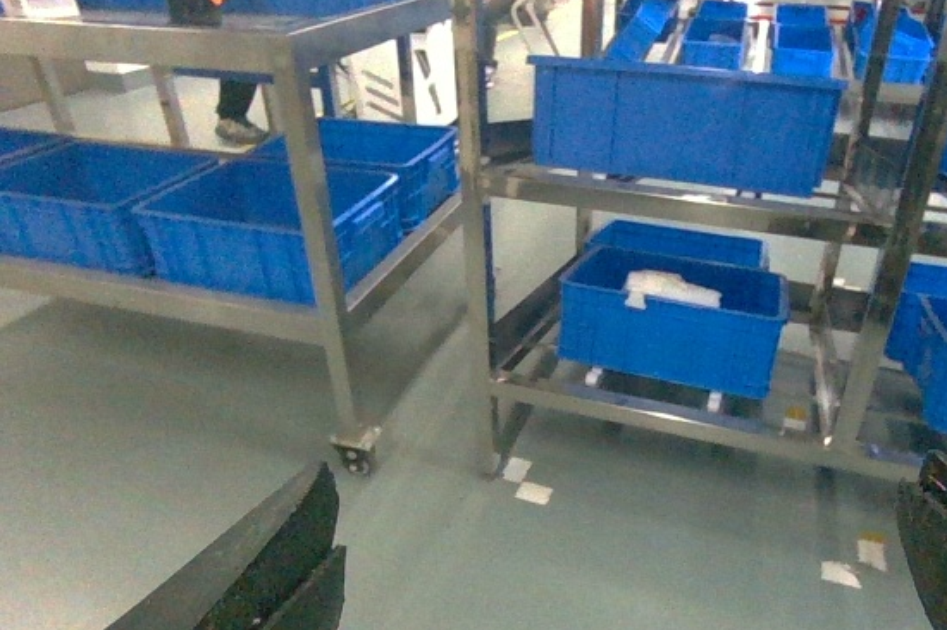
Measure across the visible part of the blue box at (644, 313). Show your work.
Physical size ≈ 39.9 cm
Edges: (563, 298), (778, 338)
Apparent size = √((778 − 563)² + (338 − 298)²) = 219 px
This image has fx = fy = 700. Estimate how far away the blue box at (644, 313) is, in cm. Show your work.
Distance from the camera = focal length × physical size / apparent size = 700 × 39.9 / 219 = 127.5 cm
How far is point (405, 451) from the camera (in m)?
1.55
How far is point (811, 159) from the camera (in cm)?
101.8
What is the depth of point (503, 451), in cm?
155.2
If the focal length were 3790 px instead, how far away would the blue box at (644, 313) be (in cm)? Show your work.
Distance from the camera = focal length × physical size / apparent size = 3790 × 39.9 / 219 = 690.5 cm
